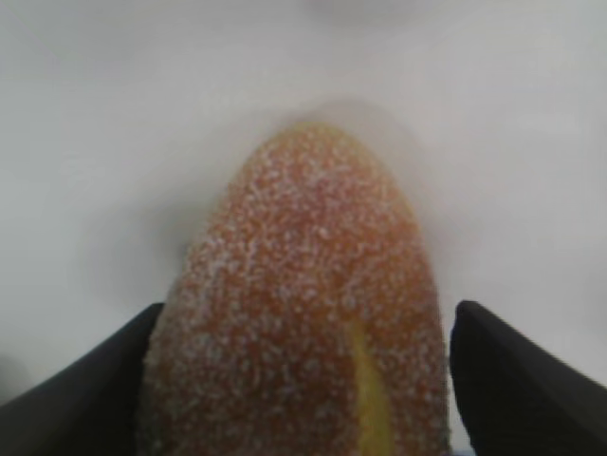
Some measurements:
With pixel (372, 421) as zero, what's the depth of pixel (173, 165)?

approx. 1.9 inches

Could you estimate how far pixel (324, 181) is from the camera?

approx. 3.3 inches

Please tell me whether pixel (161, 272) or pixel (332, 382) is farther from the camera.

pixel (161, 272)

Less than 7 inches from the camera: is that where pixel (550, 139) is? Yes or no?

yes

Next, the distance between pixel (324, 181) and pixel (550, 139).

approx. 2.5 inches

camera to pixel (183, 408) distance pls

approx. 3.0 inches

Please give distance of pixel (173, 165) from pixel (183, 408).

approx. 2.6 inches

